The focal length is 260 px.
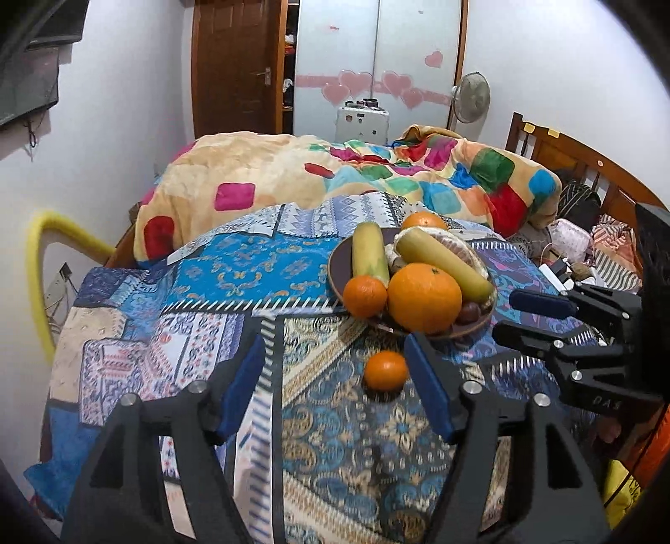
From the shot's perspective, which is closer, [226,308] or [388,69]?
[226,308]

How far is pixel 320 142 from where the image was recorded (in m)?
0.921

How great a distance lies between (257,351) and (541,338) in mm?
164

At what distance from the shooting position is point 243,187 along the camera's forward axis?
0.539m

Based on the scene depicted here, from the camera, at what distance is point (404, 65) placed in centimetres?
155.9

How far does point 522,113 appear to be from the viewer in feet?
3.727

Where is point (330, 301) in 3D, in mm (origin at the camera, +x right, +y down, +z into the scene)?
(-6, 32, 265)

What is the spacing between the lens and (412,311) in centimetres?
19.3

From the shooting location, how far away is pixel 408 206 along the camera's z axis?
51.9 centimetres

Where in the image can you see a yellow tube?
(37, 260)

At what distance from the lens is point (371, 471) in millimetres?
132

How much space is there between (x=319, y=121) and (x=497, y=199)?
1641 millimetres

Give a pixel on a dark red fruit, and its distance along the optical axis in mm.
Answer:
[468, 312], 218 mm

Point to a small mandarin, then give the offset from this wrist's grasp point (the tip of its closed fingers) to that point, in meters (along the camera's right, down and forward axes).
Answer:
(365, 296), offset (0.024, -0.013, 0.074)

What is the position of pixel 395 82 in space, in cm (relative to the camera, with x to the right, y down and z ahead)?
(48.9, -153.3, 165.2)

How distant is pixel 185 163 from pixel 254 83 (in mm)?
2059

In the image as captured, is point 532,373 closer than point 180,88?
Yes

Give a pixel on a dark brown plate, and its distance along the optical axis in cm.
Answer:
(336, 268), 28.1 cm

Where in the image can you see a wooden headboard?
(586, 159)

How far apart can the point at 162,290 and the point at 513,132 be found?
1.997 m

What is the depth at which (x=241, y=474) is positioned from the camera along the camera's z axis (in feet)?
0.403

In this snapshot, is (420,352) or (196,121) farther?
(196,121)

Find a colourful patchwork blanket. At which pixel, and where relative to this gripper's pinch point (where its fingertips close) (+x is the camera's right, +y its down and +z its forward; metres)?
(335,176), offset (-0.002, -0.264, 0.472)
